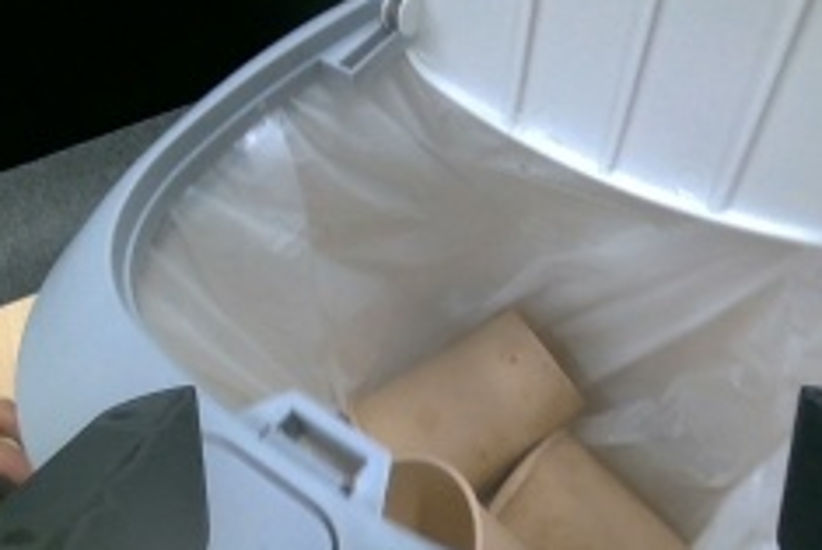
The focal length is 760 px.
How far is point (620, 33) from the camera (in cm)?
19.2
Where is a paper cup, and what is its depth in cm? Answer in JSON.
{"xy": [484, 397], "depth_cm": 30.9}
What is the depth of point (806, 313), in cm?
21.7
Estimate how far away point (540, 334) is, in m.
0.327
